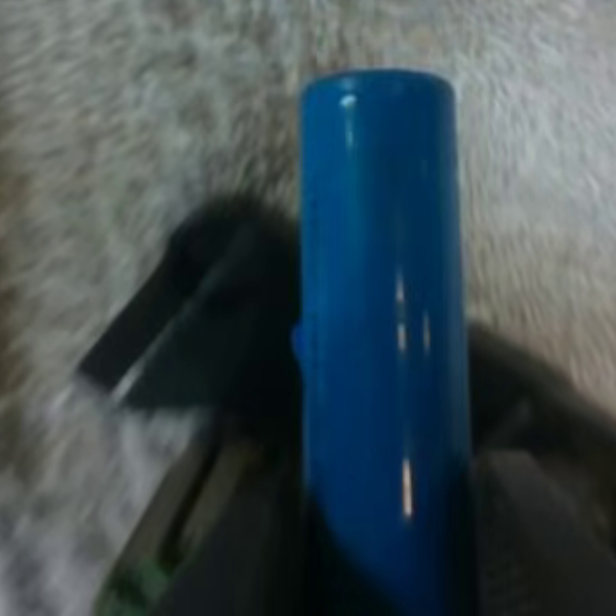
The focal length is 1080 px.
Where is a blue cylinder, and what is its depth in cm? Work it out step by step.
Location: (381, 339)
Edges: (298, 347), (465, 341)
Span in pixels = sqrt((465 - 298)**2 + (347 - 341)**2) = 167 px
Real span ~ 1.4 cm
Depth = focal length * real span / span in pixels = 1080 * 1.4 / 167 = 9.1 cm
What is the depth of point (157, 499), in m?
0.17
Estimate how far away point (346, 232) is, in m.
0.09
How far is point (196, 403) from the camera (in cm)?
17.2
